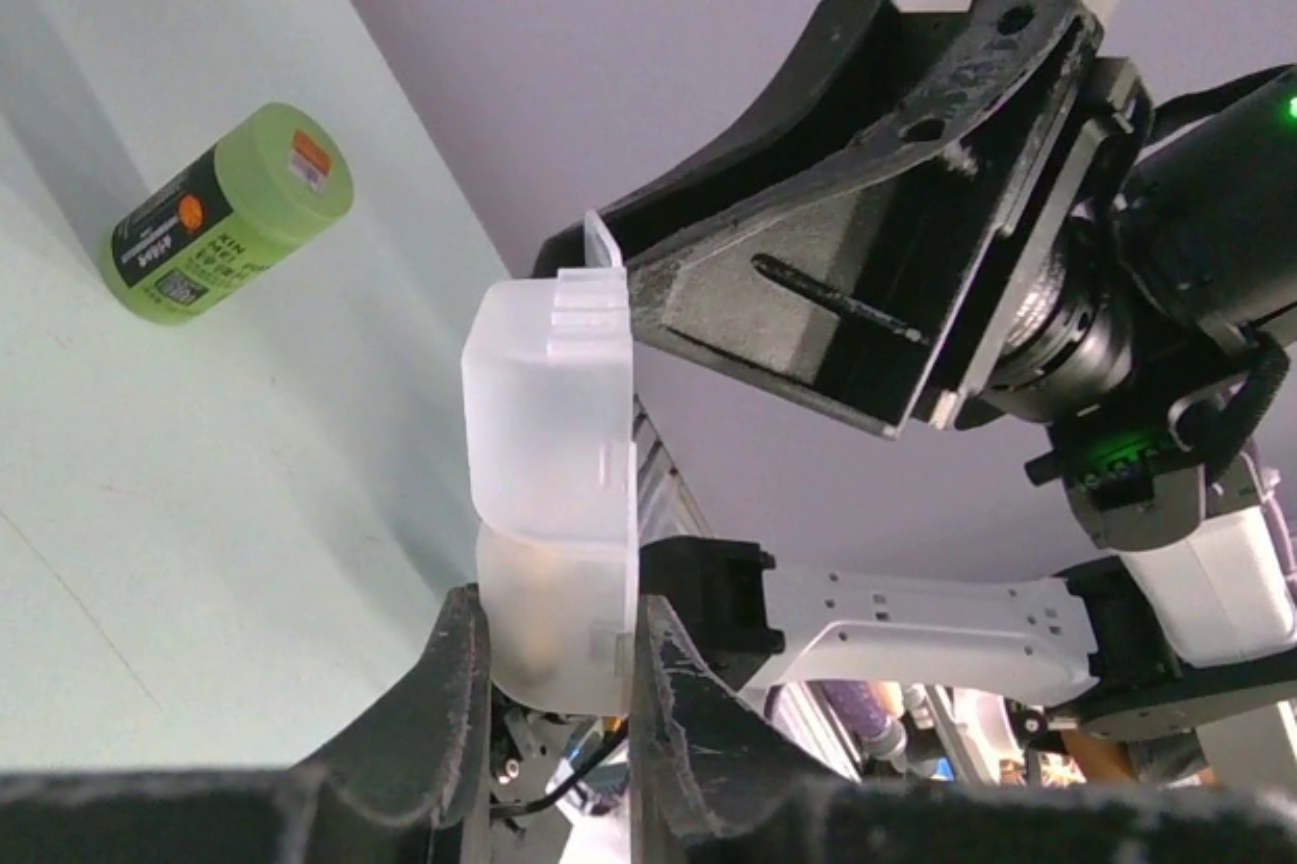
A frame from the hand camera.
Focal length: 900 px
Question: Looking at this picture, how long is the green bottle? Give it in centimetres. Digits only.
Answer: 11.5

